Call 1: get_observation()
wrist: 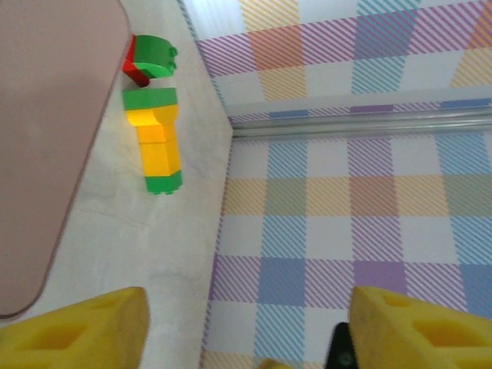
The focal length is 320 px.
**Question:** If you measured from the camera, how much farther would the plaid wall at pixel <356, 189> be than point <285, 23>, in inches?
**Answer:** approximately 5.7 in

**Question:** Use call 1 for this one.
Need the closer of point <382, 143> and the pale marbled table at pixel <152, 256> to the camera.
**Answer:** the pale marbled table at pixel <152, 256>

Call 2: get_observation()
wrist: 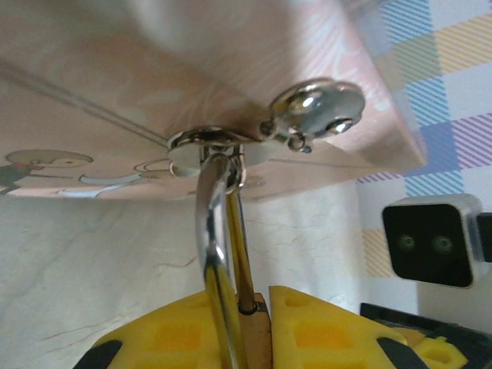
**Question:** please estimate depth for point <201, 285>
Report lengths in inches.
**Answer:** approximately 6.7 in

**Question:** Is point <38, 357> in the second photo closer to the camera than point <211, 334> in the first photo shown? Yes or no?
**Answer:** yes

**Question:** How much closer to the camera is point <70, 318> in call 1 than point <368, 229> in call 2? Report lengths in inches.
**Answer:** 21.0 in

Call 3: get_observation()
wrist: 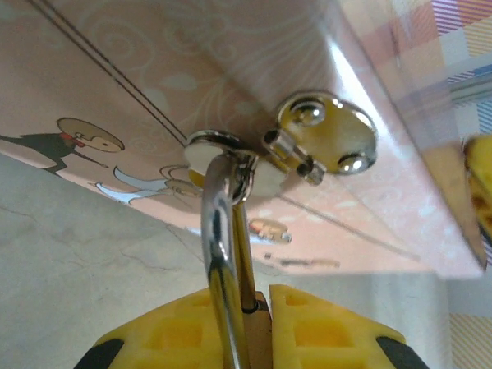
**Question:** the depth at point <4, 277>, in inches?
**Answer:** approximately 3.4 in

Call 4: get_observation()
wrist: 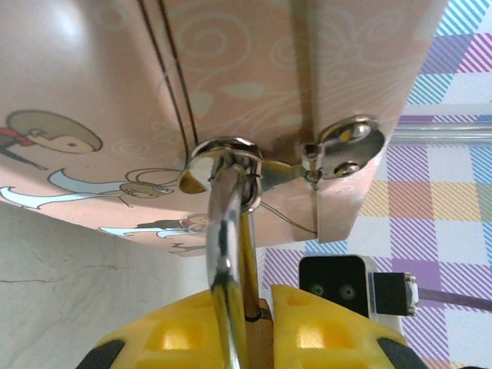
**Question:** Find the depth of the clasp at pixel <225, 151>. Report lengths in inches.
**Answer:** approximately 2.4 in

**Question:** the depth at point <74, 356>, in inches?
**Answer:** approximately 5.8 in

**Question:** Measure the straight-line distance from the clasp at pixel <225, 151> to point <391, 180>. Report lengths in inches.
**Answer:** approximately 29.4 in

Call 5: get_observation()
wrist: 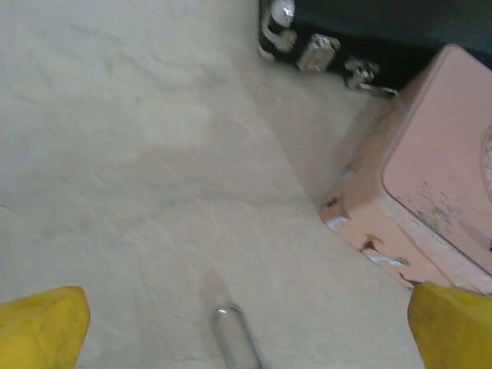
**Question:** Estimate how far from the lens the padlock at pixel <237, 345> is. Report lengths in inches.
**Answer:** approximately 9.2 in

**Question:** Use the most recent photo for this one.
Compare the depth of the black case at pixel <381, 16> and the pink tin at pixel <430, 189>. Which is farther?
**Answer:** the black case

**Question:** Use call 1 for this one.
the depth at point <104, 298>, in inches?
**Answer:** approximately 3.3 in

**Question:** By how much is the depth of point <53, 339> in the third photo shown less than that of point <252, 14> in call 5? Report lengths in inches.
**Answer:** 9.8 in

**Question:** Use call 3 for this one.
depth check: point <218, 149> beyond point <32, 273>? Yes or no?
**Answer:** no

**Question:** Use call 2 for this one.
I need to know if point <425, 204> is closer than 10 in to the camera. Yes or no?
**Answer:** yes

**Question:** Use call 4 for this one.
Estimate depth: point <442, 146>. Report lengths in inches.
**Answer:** approximately 28.9 in

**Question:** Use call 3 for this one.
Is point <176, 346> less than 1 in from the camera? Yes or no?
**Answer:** no

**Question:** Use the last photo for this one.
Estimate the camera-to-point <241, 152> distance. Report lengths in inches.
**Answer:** approximately 11.2 in

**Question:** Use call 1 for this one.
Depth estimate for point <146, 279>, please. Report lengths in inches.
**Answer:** approximately 14.6 in

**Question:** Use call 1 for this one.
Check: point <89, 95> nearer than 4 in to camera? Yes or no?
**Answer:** no

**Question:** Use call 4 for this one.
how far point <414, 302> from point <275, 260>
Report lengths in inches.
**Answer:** approximately 20.8 in

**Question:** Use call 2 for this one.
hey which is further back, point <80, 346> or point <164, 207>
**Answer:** point <164, 207>

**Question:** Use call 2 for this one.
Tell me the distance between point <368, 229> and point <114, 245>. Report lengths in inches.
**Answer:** approximately 21.9 in

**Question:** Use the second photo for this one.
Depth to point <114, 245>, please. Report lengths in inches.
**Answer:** approximately 5.0 in

